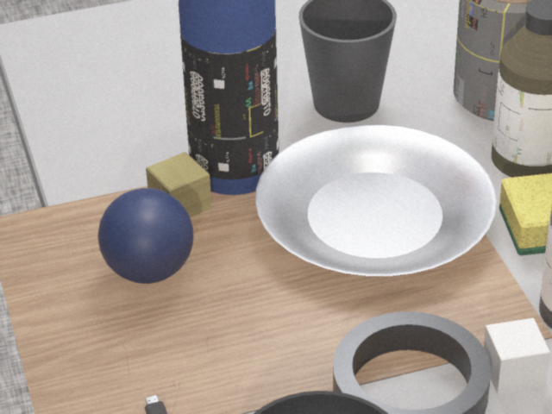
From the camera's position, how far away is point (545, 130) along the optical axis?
1.101 m

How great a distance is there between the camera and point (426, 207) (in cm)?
110.2

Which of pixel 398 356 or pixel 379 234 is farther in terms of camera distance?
pixel 379 234

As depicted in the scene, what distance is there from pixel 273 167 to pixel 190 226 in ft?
0.371

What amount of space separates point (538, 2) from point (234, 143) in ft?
0.800

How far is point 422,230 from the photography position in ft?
3.547

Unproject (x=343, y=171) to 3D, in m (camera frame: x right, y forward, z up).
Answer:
(0.052, 1.135, 0.027)

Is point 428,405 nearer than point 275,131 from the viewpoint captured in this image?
Yes

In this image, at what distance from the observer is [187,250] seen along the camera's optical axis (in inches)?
40.43

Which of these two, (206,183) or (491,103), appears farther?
(491,103)

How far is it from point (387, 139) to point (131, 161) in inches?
7.89

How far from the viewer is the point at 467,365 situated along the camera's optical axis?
3.144 ft

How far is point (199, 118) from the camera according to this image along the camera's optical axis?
108.9 cm

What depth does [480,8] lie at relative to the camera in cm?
112.9

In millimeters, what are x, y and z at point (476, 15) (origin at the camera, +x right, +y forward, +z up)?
(153, 1136, 147)

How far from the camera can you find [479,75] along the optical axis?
1.165 m

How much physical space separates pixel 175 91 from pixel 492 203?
30.1 cm

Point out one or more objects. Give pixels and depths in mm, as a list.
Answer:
- ball [145, 235]: 1004 mm
